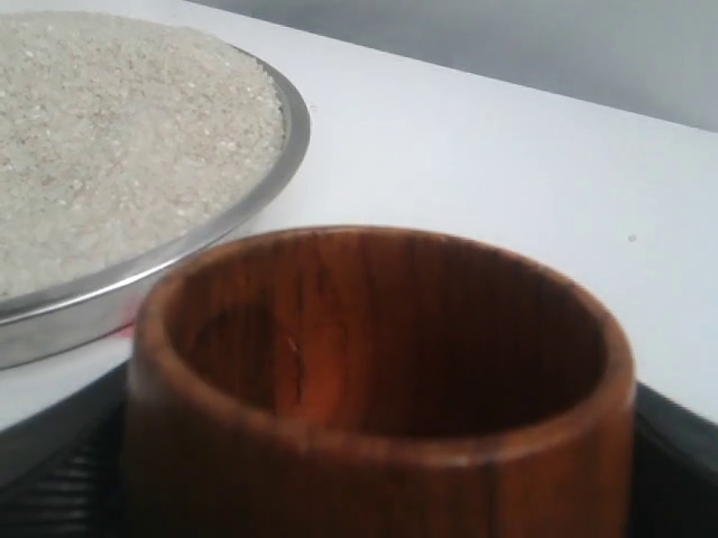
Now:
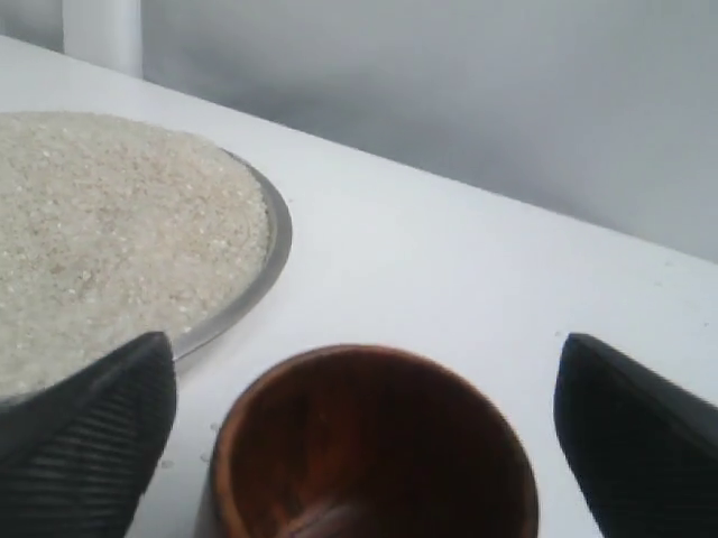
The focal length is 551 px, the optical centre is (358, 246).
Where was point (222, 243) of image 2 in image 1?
[231, 145]
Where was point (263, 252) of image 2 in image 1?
[276, 152]
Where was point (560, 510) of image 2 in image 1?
hidden
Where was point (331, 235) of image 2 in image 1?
[359, 142]
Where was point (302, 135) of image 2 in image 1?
[325, 39]
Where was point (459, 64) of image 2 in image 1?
out of view
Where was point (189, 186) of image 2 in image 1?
[191, 84]
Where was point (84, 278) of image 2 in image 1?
[76, 187]
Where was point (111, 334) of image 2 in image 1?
[97, 242]
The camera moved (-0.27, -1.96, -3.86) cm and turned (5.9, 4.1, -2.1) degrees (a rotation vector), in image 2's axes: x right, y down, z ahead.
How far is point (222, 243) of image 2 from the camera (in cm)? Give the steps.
Match in image 1: (231, 145)
Lens distortion: small
Without the rotation = (231, 145) rotated by (-5.9, -4.1, 2.1) degrees = (194, 196)
Parallax in y = 196 - 243 = -47 px
Pixels from centre = 196 - 246 = -50 px
Depth = (focal length * move down - pixels from centre * move ahead) / parallax = (551 * (-1.96) - (-50) * (-3.86)) / (-47) = (-1079.96 - 193) / (-47) = -1272.96 / (-47) = 27.1 cm
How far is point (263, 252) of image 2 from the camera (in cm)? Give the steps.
Match in image 1: (276, 152)
Lens distortion: small
Without the rotation = (276, 152) rotated by (-5.9, -4.1, 2.1) degrees = (239, 205)
Parallax in y = 205 - 252 = -47 px
Pixels from centre = 205 - 246 = -41 px
Depth = (focal length * move down - pixels from centre * move ahead) / parallax = (551 * (-1.96) - (-41) * (-3.86)) / (-47) = (-1079.96 - 158.26) / (-47) = -1238.22 / (-47) = 26.3 cm
